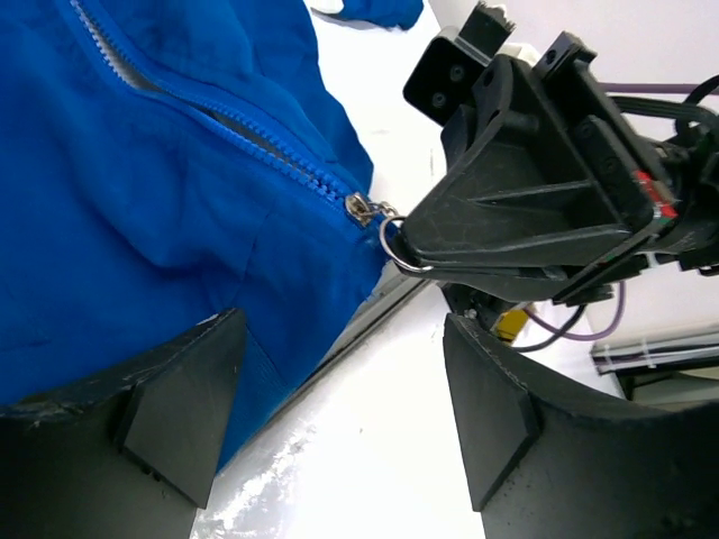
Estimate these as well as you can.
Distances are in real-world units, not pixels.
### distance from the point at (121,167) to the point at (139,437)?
15.8 cm

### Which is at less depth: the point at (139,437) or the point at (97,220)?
The point at (139,437)

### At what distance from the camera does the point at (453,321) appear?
13.7 cm

